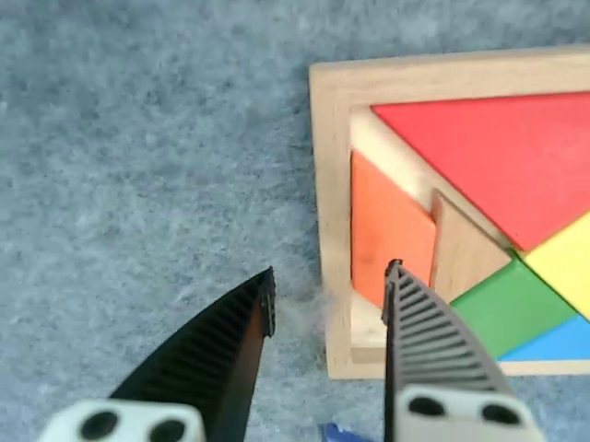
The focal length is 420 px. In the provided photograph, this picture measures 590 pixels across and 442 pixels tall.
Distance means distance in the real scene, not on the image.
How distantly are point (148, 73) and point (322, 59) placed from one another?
0.047m

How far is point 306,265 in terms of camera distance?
0.147 m

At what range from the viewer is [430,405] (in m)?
0.076

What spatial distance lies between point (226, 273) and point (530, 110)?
0.106m

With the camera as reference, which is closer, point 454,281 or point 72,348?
point 454,281

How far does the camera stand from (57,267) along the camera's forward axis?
151 millimetres

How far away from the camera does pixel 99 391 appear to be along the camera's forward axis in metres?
0.189

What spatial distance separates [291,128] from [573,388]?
0.165 m

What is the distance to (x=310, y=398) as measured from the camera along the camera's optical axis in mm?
187

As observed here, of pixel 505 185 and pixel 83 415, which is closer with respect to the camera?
pixel 83 415

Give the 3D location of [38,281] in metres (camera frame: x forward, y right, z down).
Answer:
(0.155, -0.095, 0.022)

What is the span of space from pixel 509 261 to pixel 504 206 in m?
0.022

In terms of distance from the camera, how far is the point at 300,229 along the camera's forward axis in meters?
0.139

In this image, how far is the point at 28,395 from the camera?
19.2 cm

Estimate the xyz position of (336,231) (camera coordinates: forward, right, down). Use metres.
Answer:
(0.129, 0.013, 0.003)

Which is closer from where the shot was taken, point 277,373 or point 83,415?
point 83,415

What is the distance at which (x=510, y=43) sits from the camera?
106 mm

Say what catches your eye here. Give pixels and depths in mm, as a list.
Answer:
- wooden tray (332, 139): 112 mm
